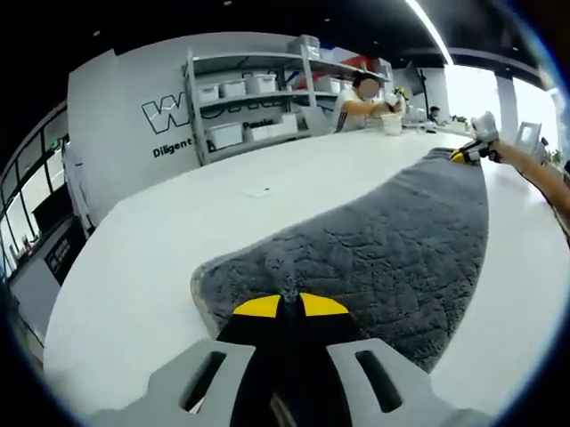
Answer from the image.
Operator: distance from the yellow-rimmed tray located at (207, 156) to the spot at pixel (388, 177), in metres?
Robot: not in this picture
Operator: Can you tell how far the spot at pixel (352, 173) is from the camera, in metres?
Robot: 0.356
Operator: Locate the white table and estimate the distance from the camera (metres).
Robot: (169, 241), 0.223 metres
